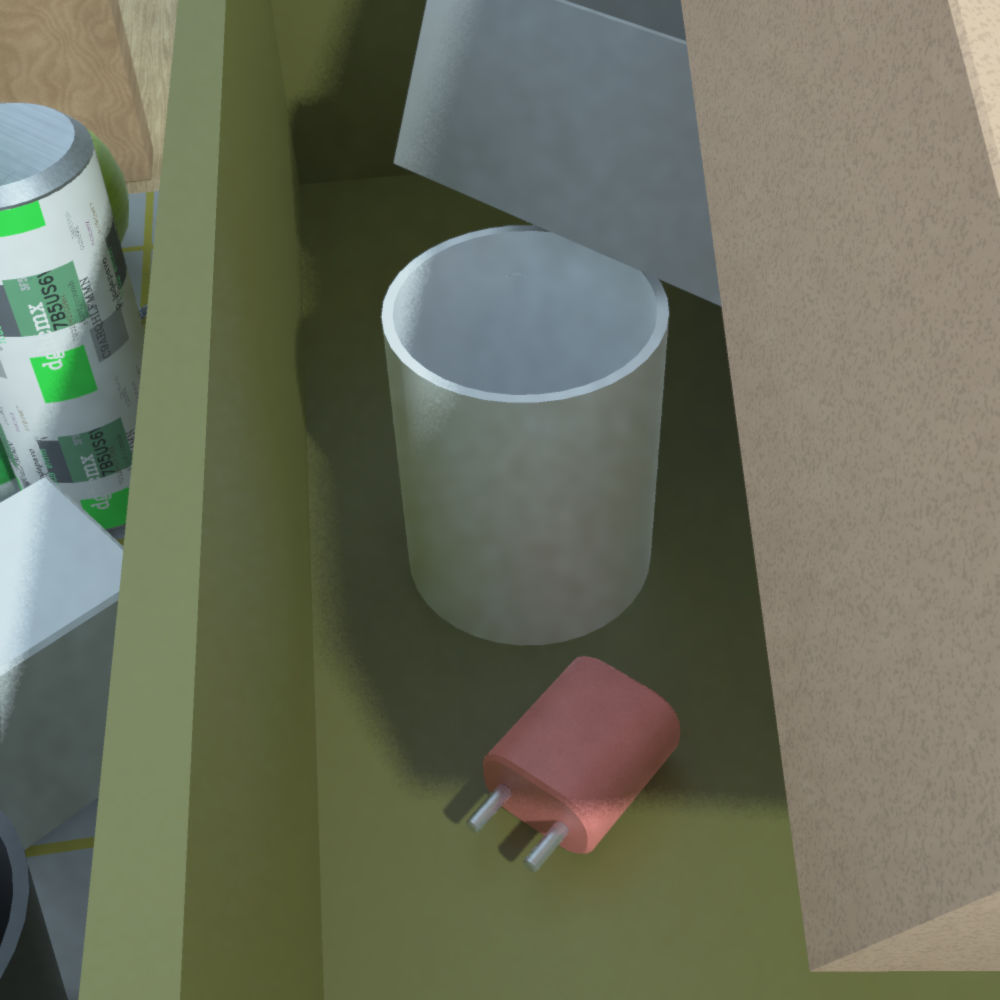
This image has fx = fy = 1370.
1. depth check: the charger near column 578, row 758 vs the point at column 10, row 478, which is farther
point at column 10, row 478
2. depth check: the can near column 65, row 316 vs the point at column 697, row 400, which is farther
point at column 697, row 400
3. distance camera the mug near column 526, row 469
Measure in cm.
36.4
